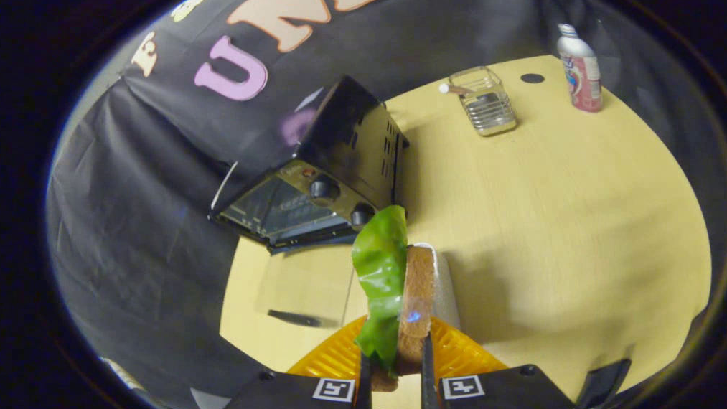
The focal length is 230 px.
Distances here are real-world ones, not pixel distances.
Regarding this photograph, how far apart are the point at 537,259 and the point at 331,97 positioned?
351 mm

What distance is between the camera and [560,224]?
0.666 ft

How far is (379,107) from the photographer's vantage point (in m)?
0.39

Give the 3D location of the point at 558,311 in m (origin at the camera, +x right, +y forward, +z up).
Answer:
(0.199, 0.155, -0.124)

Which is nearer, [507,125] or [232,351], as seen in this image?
[507,125]

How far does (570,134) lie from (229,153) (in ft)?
3.88

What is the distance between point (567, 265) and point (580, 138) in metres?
0.23

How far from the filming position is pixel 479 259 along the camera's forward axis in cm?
24.7

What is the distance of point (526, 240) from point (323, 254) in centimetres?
32.7

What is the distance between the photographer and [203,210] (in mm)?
936

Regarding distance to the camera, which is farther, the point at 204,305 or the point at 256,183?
the point at 204,305

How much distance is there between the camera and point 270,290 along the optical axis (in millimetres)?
452

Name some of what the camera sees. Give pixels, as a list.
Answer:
- sandwich (402, 288)

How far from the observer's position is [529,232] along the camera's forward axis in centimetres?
22.4

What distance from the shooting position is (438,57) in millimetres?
478

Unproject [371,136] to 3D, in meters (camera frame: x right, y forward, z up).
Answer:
(0.009, 0.335, 0.115)

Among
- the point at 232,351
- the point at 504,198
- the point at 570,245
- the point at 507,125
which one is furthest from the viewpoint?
the point at 232,351

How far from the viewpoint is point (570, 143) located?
23.8 cm
